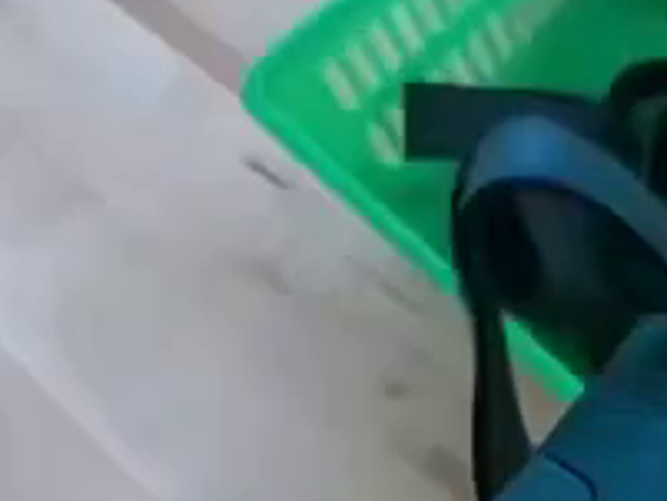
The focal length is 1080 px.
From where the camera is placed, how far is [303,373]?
0.904 ft

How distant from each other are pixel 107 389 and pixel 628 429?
229 mm

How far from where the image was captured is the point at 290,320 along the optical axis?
0.927 feet

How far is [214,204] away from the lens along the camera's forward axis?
303 mm

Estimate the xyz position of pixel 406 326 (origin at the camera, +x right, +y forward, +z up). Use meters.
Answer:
(0.019, 0.272, -0.019)

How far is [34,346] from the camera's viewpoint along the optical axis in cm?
30.1

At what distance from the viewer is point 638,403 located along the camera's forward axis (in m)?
0.079

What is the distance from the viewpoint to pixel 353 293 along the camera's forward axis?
0.919ft

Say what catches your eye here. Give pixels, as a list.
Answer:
- thick black band (539, 223)

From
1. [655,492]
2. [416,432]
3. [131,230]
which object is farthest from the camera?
[131,230]

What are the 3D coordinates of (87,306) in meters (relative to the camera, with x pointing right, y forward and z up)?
(-0.060, 0.302, -0.014)

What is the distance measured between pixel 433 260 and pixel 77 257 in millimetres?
126

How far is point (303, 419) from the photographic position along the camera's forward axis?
27.1cm

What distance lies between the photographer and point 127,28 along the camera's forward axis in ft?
1.107

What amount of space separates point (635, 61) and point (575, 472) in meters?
0.223

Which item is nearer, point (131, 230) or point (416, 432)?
point (416, 432)

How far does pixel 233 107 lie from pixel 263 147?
0.055 feet
